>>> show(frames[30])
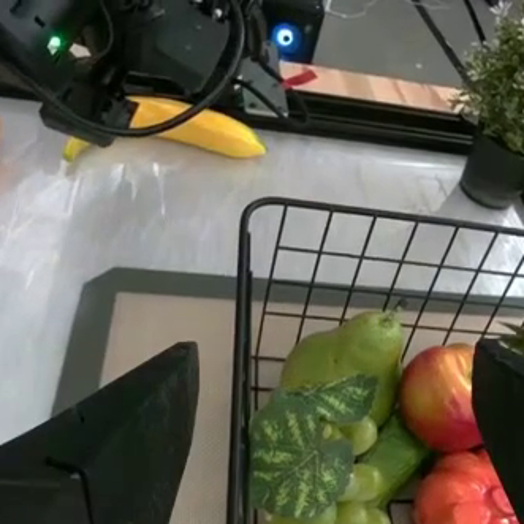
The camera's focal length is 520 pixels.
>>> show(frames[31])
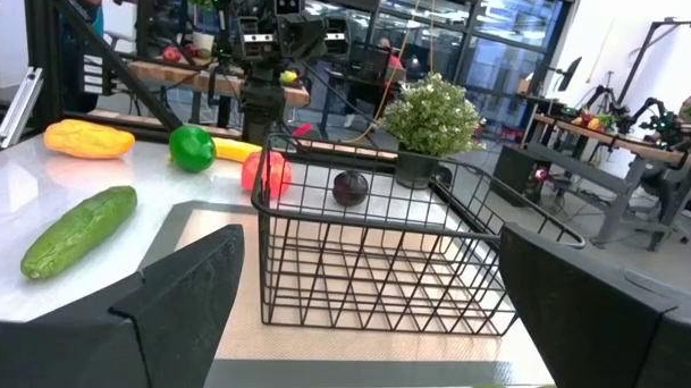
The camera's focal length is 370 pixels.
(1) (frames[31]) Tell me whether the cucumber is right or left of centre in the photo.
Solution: Left.
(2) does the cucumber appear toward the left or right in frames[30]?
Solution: Right.
